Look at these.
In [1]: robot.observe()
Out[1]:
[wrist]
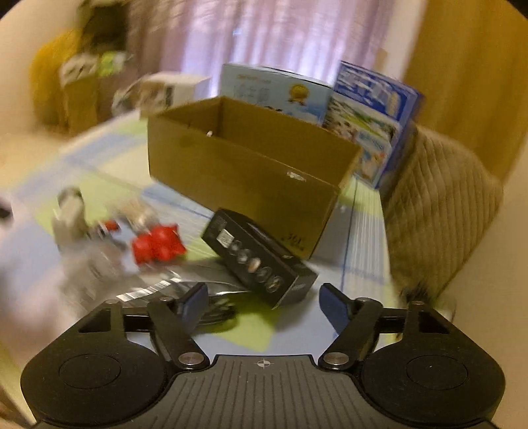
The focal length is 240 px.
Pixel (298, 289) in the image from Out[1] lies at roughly 27 centimetres from the camera.
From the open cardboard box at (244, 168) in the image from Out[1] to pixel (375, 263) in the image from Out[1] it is 27 centimetres.
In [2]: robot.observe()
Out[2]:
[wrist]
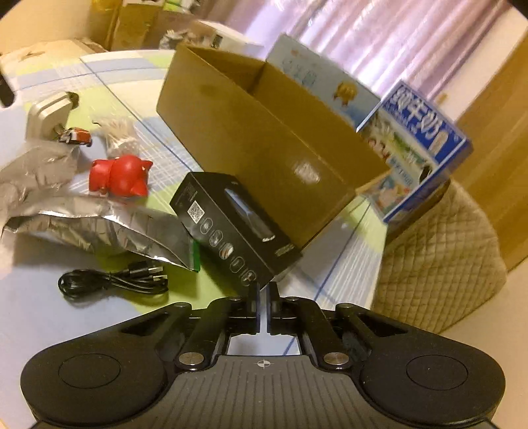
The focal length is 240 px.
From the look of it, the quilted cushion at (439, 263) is 54 centimetres from the camera.
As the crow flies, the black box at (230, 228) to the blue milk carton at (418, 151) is 44 centimetres.
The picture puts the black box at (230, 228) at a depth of 20 centimetres.
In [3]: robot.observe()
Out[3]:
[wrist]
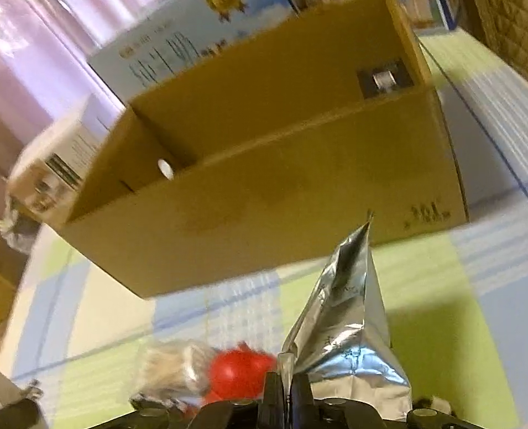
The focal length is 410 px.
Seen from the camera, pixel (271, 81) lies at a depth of 44 centimetres.
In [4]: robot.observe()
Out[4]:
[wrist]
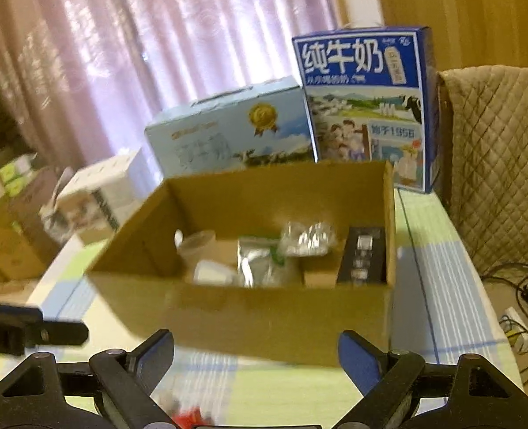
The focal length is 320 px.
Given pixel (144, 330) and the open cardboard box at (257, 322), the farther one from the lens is pixel (144, 330).
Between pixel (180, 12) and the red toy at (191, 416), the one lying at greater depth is pixel (180, 12).
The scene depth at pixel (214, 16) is 123 centimetres.
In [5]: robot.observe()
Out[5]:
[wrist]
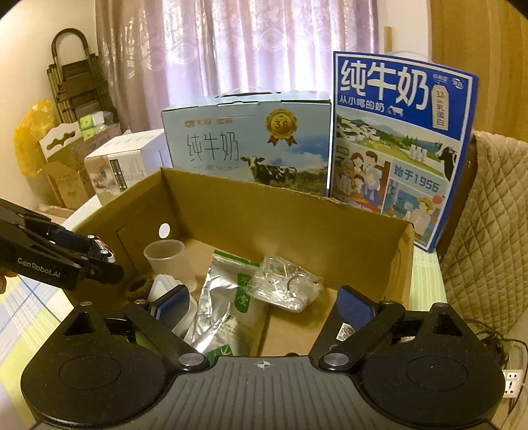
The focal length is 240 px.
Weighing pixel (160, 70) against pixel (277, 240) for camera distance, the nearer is pixel (277, 240).
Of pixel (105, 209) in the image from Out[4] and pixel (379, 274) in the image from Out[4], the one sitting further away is pixel (105, 209) in the image from Out[4].
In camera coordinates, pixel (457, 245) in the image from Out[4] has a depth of 40 centimetres.
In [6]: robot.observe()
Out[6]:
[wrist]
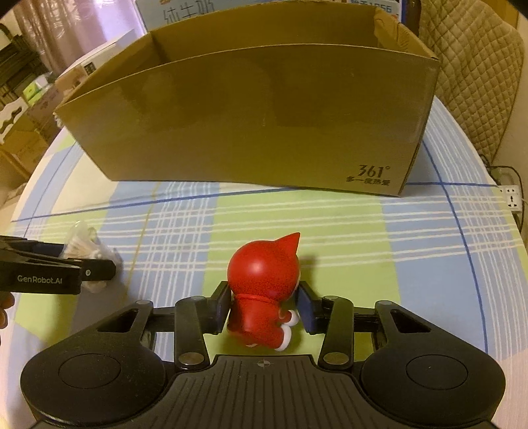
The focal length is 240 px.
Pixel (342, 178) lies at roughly 19 centimetres from the camera.
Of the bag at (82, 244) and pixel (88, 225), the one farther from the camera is pixel (88, 225).
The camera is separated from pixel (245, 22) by 24 centimetres.
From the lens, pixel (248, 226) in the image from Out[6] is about 20 centimetres away.
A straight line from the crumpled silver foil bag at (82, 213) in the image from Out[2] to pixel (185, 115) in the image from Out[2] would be 20 centimetres long.
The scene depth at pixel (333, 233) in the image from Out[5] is 25 centimetres.
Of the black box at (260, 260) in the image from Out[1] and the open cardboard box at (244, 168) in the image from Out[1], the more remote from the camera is the open cardboard box.
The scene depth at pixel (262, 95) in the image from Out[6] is 14 centimetres.
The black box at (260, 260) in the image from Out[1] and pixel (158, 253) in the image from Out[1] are 13 centimetres apart.
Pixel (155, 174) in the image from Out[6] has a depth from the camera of 24 centimetres.
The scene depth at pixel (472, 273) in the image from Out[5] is 38 centimetres.
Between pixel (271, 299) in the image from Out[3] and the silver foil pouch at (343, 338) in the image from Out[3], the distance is 21 centimetres.
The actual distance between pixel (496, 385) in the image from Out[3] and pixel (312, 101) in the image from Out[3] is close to 35 centimetres.
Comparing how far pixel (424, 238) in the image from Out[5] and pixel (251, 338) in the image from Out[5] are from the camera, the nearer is pixel (251, 338) in the image from Out[5].
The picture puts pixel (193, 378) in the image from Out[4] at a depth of 33 centimetres.
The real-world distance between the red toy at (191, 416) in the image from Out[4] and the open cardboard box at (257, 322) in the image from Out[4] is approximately 11 centimetres.
